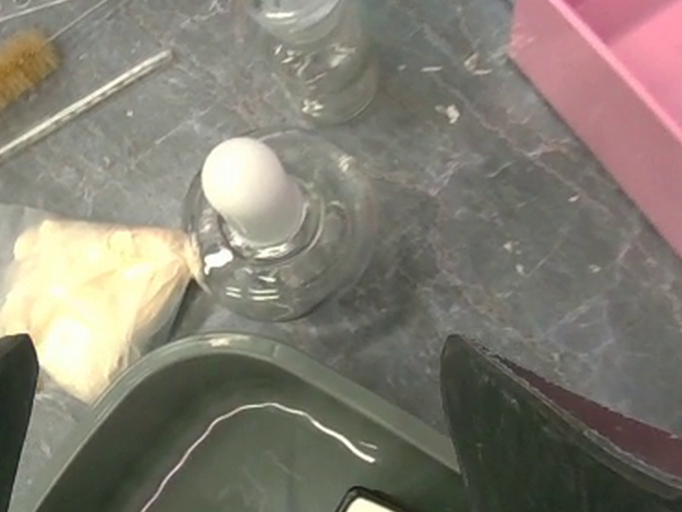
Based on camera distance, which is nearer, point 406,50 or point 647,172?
point 647,172

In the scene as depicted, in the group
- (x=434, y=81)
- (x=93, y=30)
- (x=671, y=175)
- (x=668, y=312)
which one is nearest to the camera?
(x=671, y=175)

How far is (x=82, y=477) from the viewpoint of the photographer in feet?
0.89

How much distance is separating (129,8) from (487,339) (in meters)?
0.24

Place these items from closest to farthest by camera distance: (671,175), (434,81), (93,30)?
(671,175)
(434,81)
(93,30)

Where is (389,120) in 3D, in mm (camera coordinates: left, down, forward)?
(-21, -61, 332)

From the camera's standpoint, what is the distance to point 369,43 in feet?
1.02

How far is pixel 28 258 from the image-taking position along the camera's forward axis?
0.33 metres

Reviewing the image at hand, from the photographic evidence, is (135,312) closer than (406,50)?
Yes

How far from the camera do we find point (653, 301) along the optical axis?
303 mm

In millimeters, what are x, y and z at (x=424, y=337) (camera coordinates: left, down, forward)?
(-34, 35, 312)

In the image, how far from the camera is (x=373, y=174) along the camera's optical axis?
0.33 meters

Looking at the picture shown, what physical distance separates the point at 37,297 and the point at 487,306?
0.654ft

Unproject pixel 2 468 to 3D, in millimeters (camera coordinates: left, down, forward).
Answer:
(61, 39, 124)

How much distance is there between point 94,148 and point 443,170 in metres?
0.17

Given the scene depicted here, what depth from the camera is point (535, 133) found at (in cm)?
32.2

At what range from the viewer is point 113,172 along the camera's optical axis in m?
0.35

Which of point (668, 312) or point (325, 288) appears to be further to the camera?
point (668, 312)

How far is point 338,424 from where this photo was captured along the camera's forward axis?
0.997ft

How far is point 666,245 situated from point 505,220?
6.2 centimetres

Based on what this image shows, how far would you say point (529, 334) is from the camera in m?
0.31

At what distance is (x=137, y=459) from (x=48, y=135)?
17.2 cm

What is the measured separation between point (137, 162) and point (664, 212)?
0.755 ft
